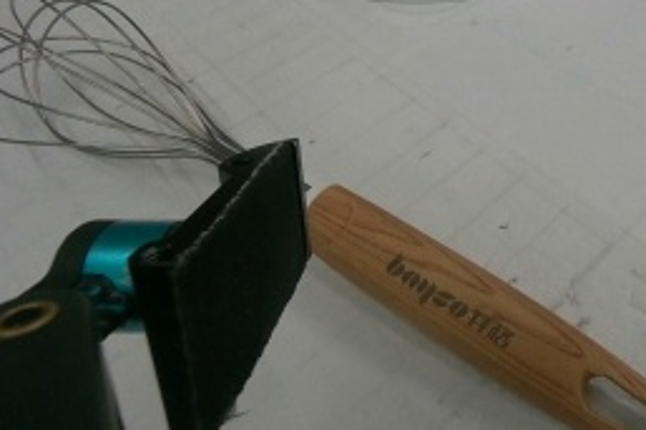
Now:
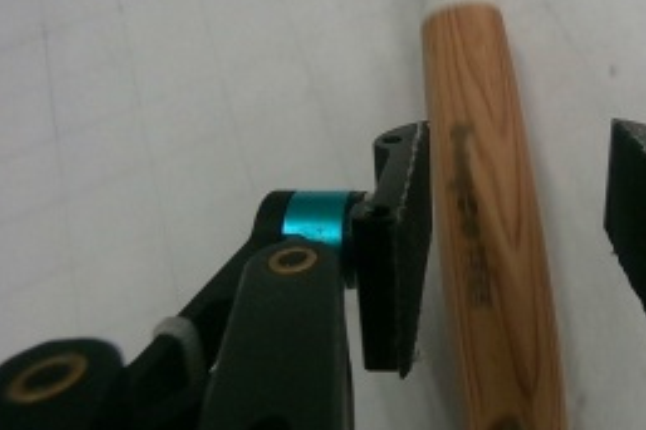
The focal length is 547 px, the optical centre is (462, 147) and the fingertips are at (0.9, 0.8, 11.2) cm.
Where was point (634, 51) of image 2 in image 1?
[325, 125]
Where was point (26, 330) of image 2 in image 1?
out of view
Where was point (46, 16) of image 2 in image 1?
out of view
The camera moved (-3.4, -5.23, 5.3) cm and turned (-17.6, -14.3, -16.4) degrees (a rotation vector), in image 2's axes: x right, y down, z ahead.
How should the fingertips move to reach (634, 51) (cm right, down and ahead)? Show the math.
In image 1: (325, 125)
Lens distortion: small
With the camera's turn undone = (325, 125) rotated by (17.6, 14.3, 16.4) degrees = (496, -67)
Parallax in x = 496 − 634 = -138 px
Pixels from centre = 496 − 462 = 34 px
Depth = (focal length × move right − pixels from centre × move ahead) ÷ parallax = (547 × (-3.4) − 34 × 5.3) ÷ (-138) = (-1859.8 − 180.2) ÷ (-138) = -2040 ÷ (-138) = 14.8 cm
Right of the camera = (x − centre x) × depth ÷ focal length = (634 − 462) × 14.8 ÷ 547 = 4.7 cm
Down from the camera = (y − centre y) × depth ÷ focal length = (51 − 147) × 14.8 ÷ 547 = -2.6 cm
From the fingertips = (right, down, depth) − fingertips = (4.7, -2.6, 14.8) − (0.9, 0.8, 11.2) = (3.8, -3.4, 3.6) cm
Between the fingers? no
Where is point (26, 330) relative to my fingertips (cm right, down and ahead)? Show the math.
In image 1: out of view, so can't triangulate
Estimated depth ≈ 12.6 cm
Right of the camera ≈ -10.2 cm
Down from the camera ≈ 4.3 cm
From the fingertips = (right, down, depth) − fingertips = (-10.2, 4.3, 12.6) − (0.9, 0.8, 11.2) = (-11.1, 3.5, 1.4) cm
Between the fingers? no
